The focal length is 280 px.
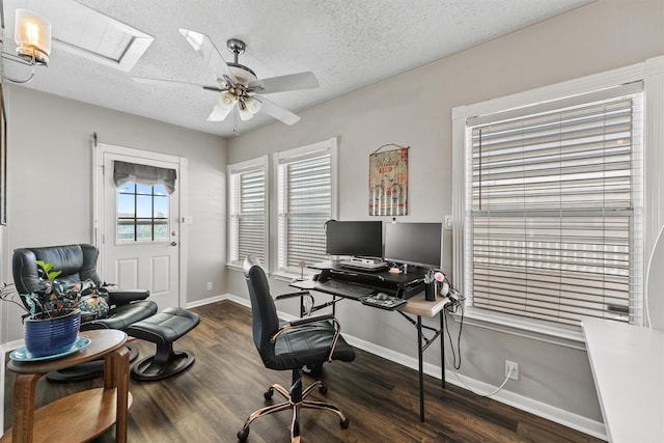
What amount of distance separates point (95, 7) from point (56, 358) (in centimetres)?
209

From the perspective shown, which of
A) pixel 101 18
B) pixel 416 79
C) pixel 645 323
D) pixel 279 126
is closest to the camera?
pixel 645 323

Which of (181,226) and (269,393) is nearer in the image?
(269,393)

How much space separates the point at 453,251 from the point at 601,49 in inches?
61.9

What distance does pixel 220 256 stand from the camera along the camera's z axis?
15.0ft

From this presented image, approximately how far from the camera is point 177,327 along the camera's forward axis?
7.97ft

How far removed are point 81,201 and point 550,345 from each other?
4708 mm

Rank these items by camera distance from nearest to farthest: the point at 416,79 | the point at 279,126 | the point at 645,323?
the point at 645,323 → the point at 416,79 → the point at 279,126

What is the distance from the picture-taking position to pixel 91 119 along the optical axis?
10.9ft

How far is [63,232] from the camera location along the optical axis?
10.2 ft

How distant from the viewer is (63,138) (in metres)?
3.13

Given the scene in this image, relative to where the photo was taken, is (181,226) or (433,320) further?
(181,226)

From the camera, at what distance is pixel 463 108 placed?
2209mm

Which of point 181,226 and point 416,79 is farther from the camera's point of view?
point 181,226

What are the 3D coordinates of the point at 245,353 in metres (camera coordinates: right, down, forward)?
(-0.86, 1.31, 2.77)

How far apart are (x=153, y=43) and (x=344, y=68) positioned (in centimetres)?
154

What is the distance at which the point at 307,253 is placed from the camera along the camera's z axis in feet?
11.5

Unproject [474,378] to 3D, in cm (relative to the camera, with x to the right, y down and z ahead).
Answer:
(111, 122, 217)

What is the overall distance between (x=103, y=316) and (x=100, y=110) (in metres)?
2.50

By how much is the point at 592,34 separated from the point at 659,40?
31 centimetres

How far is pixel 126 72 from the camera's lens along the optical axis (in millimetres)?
2588

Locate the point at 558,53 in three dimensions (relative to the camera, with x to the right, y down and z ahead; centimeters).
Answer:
(151, -112, 186)

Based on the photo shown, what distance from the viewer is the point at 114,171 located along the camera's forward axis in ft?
11.3
